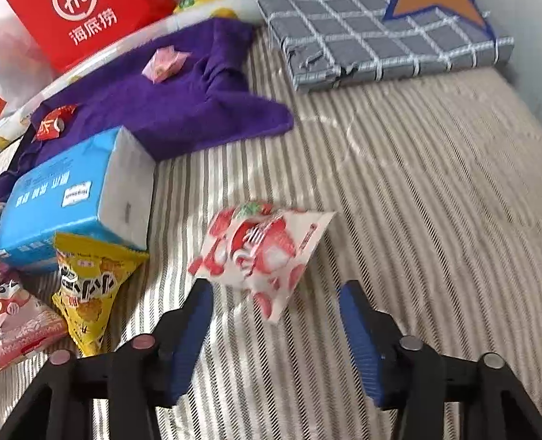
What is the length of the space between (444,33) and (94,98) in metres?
0.45

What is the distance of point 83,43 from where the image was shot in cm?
33.8

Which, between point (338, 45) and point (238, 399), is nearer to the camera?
point (238, 399)

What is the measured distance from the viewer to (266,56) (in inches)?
11.41

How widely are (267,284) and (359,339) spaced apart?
7.1 centimetres

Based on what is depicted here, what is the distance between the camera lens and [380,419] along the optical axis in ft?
0.39

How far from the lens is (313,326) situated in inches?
5.96

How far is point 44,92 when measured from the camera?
0.34m

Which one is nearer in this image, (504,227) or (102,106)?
(504,227)

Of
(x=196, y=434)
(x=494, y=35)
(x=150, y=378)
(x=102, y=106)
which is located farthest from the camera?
(x=102, y=106)

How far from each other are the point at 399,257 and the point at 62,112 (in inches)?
17.30

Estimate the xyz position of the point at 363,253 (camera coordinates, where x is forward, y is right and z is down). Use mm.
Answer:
(164, 54, 20)

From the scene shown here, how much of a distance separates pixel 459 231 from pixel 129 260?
21.7 cm

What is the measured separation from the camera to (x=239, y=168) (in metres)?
0.22

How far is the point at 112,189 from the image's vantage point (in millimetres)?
171

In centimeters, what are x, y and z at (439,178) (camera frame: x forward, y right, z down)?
(17.5, 11.5, -2.8)

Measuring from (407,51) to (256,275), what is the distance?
23.3 centimetres

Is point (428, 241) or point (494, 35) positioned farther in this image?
point (494, 35)

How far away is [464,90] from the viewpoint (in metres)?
0.21

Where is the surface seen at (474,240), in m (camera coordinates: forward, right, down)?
(0.150, 0.126, 0.014)

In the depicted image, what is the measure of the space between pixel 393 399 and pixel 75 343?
0.22 metres

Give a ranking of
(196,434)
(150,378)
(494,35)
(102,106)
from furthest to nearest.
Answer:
1. (102,106)
2. (494,35)
3. (196,434)
4. (150,378)

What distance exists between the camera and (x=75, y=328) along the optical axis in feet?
0.51
